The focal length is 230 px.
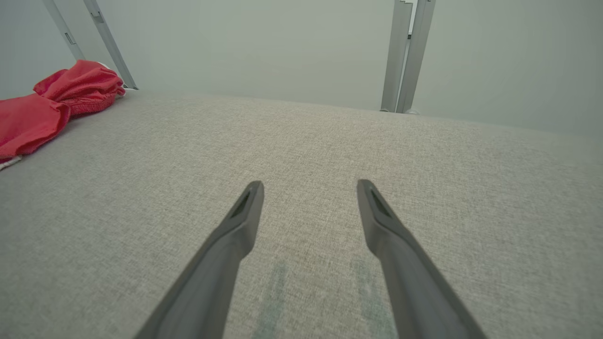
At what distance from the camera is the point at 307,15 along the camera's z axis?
53.4cm

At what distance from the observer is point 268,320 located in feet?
0.388

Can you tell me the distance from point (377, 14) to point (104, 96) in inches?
21.28

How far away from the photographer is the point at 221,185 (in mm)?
198

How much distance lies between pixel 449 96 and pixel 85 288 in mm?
663

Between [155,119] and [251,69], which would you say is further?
[251,69]

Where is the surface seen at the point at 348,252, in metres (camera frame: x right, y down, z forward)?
(0.030, 0.052, 0.143)

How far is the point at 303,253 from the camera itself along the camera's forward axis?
14.4 centimetres

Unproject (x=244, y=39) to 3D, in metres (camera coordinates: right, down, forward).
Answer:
(-0.156, -0.357, 0.633)

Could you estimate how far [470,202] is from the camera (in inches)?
6.59

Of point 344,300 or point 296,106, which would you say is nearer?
point 344,300

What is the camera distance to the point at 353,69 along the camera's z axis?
568 millimetres

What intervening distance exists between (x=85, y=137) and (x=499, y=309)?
444 millimetres

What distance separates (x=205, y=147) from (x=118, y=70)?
0.966 metres

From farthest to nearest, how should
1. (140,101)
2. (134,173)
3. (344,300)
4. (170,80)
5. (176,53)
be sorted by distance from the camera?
1. (170,80)
2. (176,53)
3. (140,101)
4. (134,173)
5. (344,300)

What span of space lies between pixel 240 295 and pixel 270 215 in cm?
5.6

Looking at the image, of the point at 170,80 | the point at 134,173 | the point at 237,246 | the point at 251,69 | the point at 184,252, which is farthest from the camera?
the point at 170,80

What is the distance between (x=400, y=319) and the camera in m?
0.063

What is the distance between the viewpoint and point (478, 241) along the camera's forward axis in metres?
0.143

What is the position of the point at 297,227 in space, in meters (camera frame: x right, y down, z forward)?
(-0.003, 0.040, 0.160)

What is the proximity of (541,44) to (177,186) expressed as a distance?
0.641 m

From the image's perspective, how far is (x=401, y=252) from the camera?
0.071 meters

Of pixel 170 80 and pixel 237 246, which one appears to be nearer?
pixel 237 246
